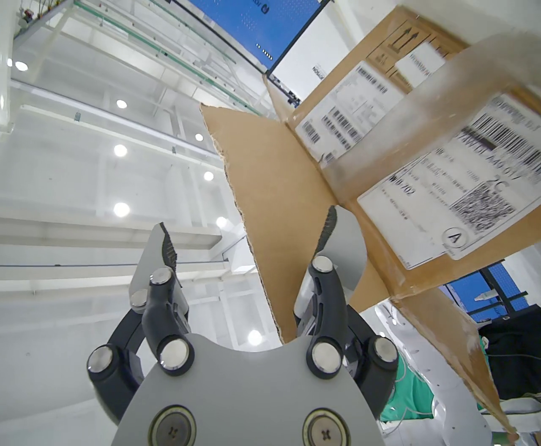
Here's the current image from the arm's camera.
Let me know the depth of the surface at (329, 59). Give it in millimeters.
2805 millimeters or so.
